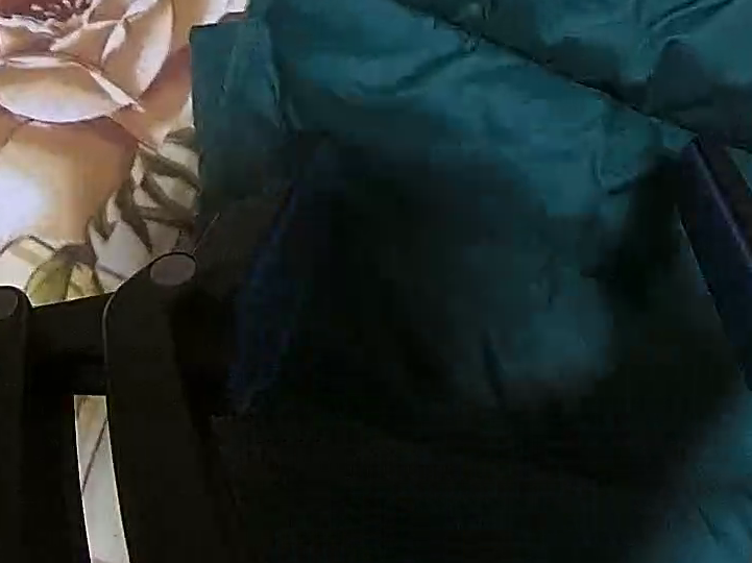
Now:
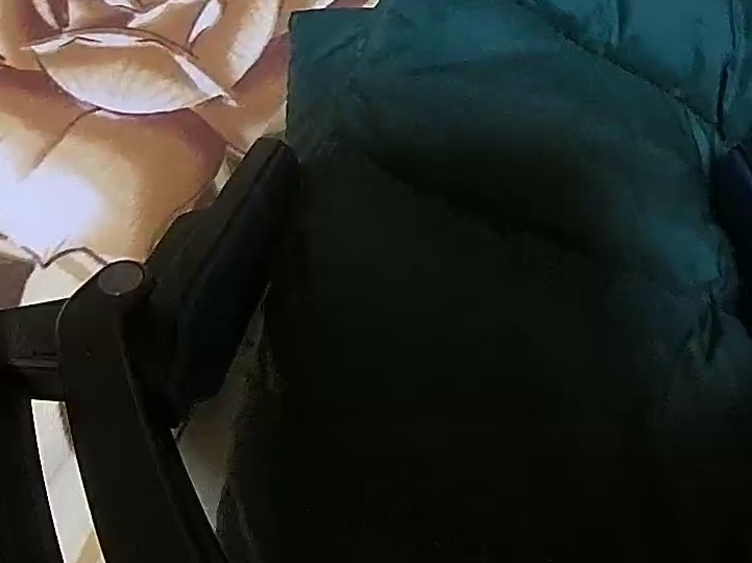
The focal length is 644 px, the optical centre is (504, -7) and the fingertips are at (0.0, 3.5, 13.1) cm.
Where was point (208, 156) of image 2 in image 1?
[125, 153]
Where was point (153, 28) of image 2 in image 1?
[71, 50]
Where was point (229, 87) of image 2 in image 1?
[137, 96]
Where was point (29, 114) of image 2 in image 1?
out of view
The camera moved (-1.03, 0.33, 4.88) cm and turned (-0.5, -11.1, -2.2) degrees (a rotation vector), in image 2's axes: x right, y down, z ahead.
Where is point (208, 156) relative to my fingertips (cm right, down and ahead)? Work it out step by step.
Same point in image 1: (125, 153)
Lens distortion: too large to triangulate
Estimated depth ≈ 16.7 cm
Right of the camera ≈ -8.5 cm
Down from the camera ≈ 4.7 cm
Offset = (right, down, depth) - fingertips = (-8.5, 4.7, 16.7) - (0.0, 3.5, 13.1) = (-8.5, 1.2, 3.6) cm
Between the fingers? no
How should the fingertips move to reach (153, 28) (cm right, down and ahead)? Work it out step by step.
Same point in image 1: (71, 50)
Lens distortion: too large to triangulate
Estimated depth ≈ 18.8 cm
Right of the camera ≈ -11.5 cm
Down from the camera ≈ 1.1 cm
Offset = (right, down, depth) - fingertips = (-11.5, 1.1, 18.8) - (0.0, 3.5, 13.1) = (-11.5, -2.4, 5.7) cm
Between the fingers? no
